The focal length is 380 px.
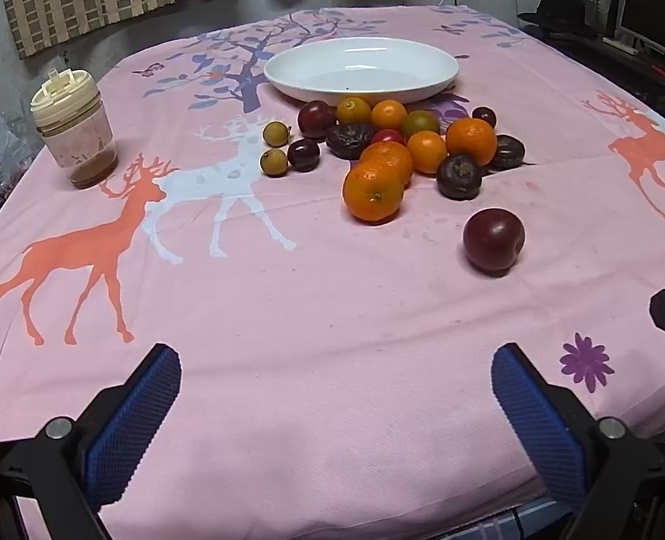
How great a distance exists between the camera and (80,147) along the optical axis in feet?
1.064

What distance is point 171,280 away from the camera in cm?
25.7

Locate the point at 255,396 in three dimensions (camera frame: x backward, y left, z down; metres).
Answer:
(-0.188, 0.040, 0.066)

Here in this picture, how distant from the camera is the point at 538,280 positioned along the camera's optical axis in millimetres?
222

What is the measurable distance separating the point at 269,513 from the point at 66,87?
0.418 meters

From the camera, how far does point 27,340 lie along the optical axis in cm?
22.2

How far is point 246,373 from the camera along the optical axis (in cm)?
20.1

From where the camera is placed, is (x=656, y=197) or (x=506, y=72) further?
(x=506, y=72)

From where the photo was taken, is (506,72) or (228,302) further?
(506,72)

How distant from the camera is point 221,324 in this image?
229 millimetres

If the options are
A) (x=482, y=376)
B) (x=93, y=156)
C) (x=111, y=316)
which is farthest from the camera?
(x=93, y=156)

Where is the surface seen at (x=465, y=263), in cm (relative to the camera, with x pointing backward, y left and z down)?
(-24.5, -8.9, -0.4)

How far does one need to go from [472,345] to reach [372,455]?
78mm

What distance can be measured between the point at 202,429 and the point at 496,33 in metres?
0.791

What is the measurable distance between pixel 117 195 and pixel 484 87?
46.4cm

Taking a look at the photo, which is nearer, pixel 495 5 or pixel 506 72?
pixel 506 72

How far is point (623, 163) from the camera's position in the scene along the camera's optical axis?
0.304 meters

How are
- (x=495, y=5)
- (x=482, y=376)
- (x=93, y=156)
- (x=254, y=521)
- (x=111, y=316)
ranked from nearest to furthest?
1. (x=254, y=521)
2. (x=482, y=376)
3. (x=111, y=316)
4. (x=93, y=156)
5. (x=495, y=5)

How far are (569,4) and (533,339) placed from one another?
57.29 inches

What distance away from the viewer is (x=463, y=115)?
0.385 metres

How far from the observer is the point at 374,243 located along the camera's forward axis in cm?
26.5

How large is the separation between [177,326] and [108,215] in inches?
6.54

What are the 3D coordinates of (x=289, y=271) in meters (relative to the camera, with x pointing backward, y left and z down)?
(-0.255, 0.029, 0.001)
